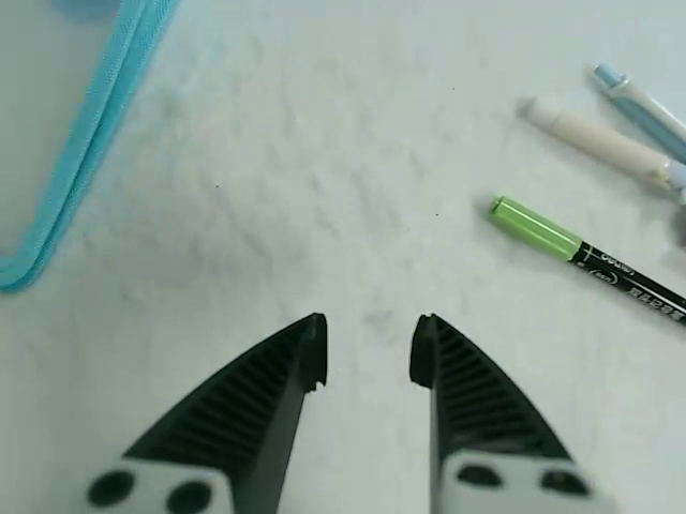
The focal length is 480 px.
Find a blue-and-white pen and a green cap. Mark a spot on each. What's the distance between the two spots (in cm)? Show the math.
Blue-and-white pen: pixel (643, 102), depth ≈ 22.7 cm
Green cap: pixel (538, 229), depth ≈ 21.1 cm
Difference across the image ≈ 8.2 cm
Depth difference = 22.7 - 21.1 = 1.6 cm
Distance = sqrt(difference across the image^2 + depth difference^2) = sqrt(8.2^2 + 1.6^2) = 8.4 cm
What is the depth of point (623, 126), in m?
0.227
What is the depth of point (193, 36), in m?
0.242
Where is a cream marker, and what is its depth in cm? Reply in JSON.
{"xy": [595, 140], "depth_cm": 22.5}
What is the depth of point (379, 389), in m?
0.219
